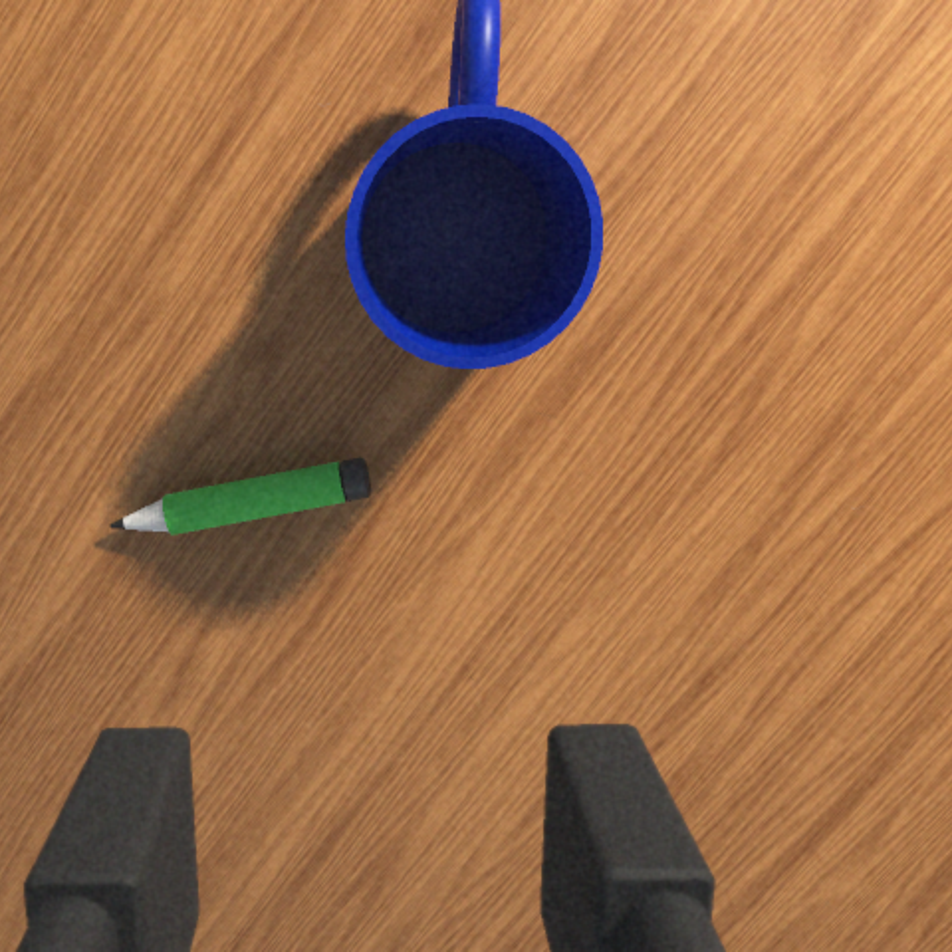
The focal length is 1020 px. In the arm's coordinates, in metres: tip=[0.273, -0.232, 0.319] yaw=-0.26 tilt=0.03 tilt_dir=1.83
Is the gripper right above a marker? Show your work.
Marker: pixel (252, 498)
Spot straight below the gripper: (378, 398)
Gap right in the picture: about -0.042 m
Gap up in the picture: about -0.032 m
Picture right, in the arm's axes = (cos(yaw), sin(yaw)) = (cos(-0.26), sin(-0.26)) = (0.966, -0.257)
Picture up, in the arm's axes = (-sin(yaw), cos(yaw)) = (0.257, 0.966)
Move = gap right * picture right + gap up * picture up = -0.042 * (0.966, -0.257) + (-0.032) * (0.257, 0.966) = (-0.049, -0.020) m
Target = tip + move = (0.273, -0.232) + (-0.049, -0.020) = (0.224, -0.252) m
Distance to move = sqrt((-0.049)^2 + (-0.020)^2) = 0.053 m
Lined up (within 0.02 m)? 0.053 >= 0.02, so no
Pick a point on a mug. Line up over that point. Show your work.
Mug: pixel (475, 221)
Spot straight below the gripper: (378, 398)
Gap right in the picture: about 0.031 m
Gap up in the picture: about 0.058 m
Picture right, in the arm's axes = (cos(yaw), sin(yaw)) = (cos(-0.26), sin(-0.26)) = (0.966, -0.257)
Picture up, in the arm's axes = (-sin(yaw), cos(yaw)) = (0.257, 0.966)
Move = gap right * picture right + gap up * picture up = 0.031 * (0.966, -0.257) + 0.058 * (0.257, 0.966) = (0.045, 0.048) m
Target = tip + move = (0.273, -0.232) + (0.045, 0.048) = (0.318, -0.184) m
Distance to move = sqrt(0.045^2 + 0.048^2) = 0.066 m
Lined up already (within 0.02 m)? 0.066 >= 0.02, so no
